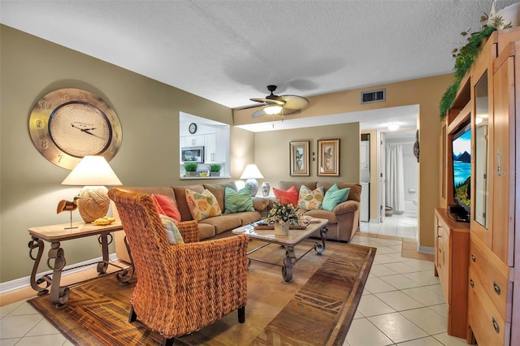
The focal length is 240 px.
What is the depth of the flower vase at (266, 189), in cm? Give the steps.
Edge pixels: (265, 182), (265, 197)
True size ≈ 34.0 cm
Size in pixels = 197 - 182 = 15 px
Depth = focal length * true size / size in pixels = 240 * 34.0 / 15 = 544.0 cm
